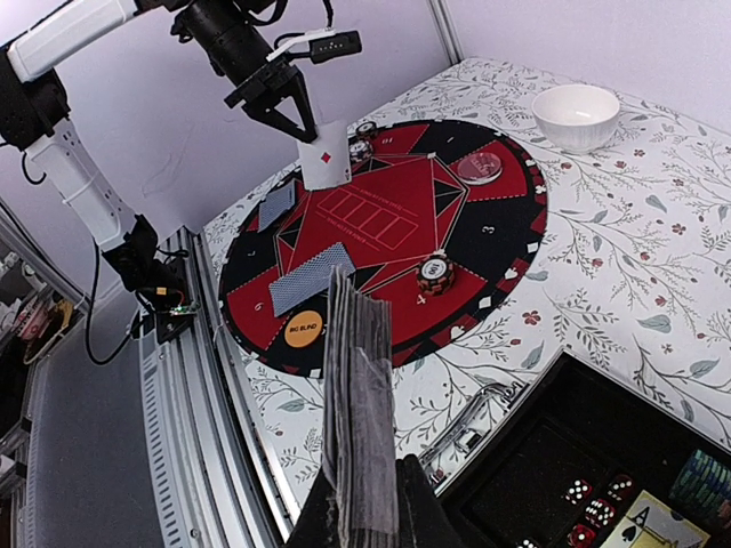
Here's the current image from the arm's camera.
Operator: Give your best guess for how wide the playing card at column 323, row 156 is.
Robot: 59 mm.
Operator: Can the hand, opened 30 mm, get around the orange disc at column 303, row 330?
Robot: No.
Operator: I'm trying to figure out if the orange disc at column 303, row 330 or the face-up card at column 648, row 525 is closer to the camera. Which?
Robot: The face-up card.
